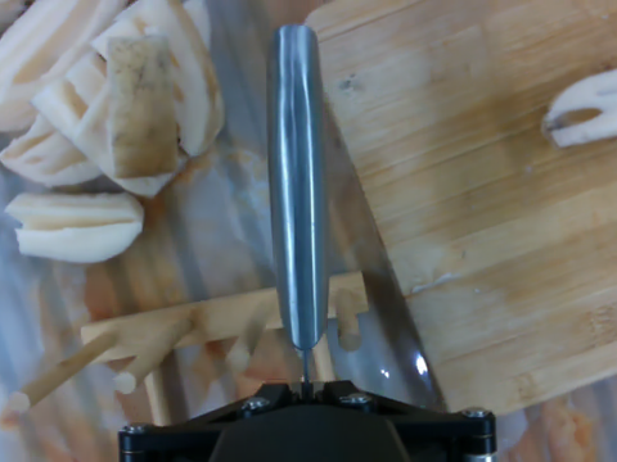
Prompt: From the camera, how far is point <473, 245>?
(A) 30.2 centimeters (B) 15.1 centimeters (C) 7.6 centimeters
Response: (A) 30.2 centimeters

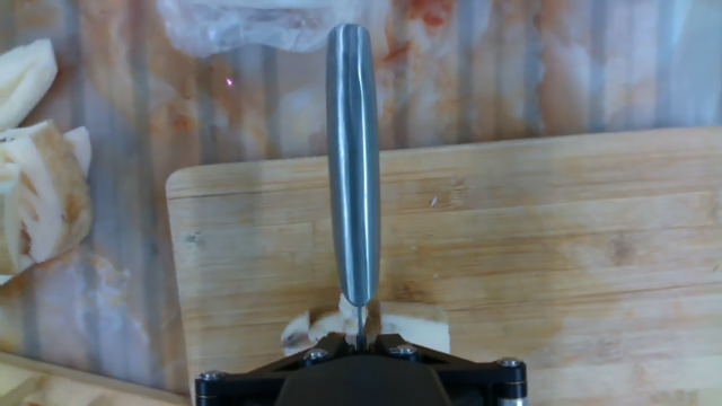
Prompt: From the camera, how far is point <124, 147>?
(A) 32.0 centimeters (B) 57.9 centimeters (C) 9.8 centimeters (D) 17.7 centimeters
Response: (A) 32.0 centimeters

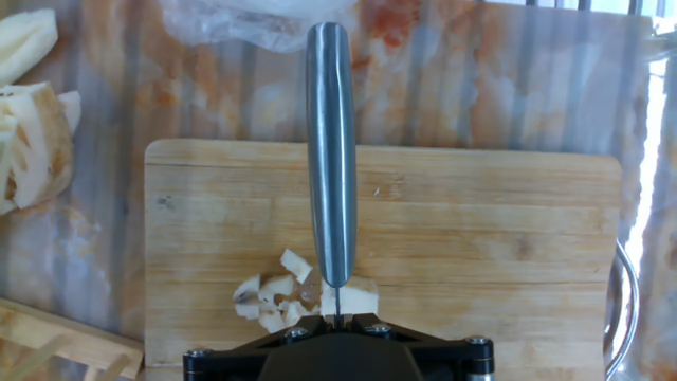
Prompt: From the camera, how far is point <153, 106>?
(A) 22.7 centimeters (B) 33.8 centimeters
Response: (B) 33.8 centimeters

